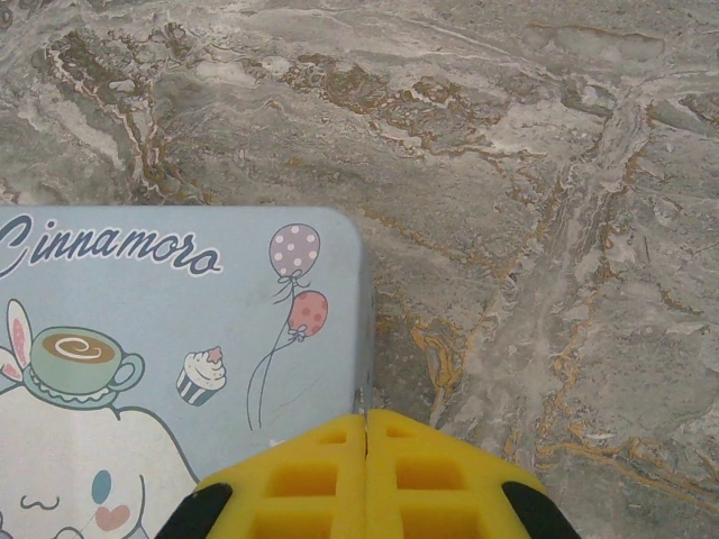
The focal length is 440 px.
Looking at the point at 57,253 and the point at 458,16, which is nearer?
the point at 57,253

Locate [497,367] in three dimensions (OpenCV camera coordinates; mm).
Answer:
(58, 41, 185)

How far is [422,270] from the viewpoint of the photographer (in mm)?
202

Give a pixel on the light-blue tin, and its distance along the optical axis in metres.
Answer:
(170, 326), 0.111 metres

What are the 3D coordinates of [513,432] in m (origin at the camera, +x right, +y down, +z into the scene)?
(0.062, 0.066, 0.177)

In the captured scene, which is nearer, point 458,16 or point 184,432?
point 184,432

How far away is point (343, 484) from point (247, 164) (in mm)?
196

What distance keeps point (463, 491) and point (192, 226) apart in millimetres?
95

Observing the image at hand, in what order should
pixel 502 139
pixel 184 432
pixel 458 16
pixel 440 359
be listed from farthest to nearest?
pixel 458 16 → pixel 502 139 → pixel 440 359 → pixel 184 432

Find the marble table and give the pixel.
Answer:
(506, 167)

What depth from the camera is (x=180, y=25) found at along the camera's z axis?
0.267 metres

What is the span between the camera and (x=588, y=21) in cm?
23.2

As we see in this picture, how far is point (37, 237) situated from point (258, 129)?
0.440 ft

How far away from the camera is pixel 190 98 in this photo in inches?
9.77

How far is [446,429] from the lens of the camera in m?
0.180

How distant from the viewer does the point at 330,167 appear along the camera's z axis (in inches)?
8.81

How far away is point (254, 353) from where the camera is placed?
10.6 centimetres

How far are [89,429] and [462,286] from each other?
0.148 m

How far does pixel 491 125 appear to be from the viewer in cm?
22.0
